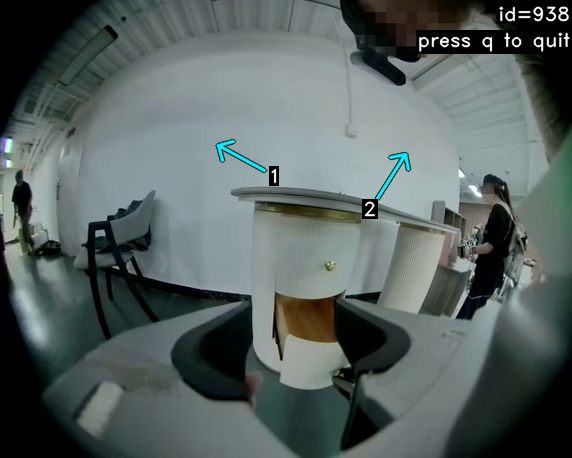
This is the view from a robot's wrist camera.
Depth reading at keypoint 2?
That's 33.2 inches.
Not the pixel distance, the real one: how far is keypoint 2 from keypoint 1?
Looks like 56.0 inches.
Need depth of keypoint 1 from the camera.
Looks like 25.8 inches.
